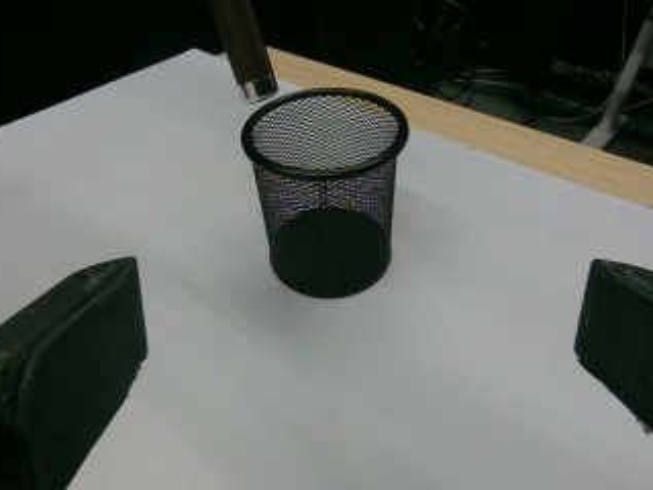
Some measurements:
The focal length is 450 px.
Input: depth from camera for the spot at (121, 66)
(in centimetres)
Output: 88.7 centimetres.
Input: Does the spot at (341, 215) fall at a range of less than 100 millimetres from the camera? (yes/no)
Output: No.
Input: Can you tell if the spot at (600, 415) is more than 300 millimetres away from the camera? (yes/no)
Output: No.
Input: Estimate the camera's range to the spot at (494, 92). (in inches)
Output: 68.5 inches.
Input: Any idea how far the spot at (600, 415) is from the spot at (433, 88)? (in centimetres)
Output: 172.8 centimetres.
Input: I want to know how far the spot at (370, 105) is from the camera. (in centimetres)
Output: 26.0 centimetres.
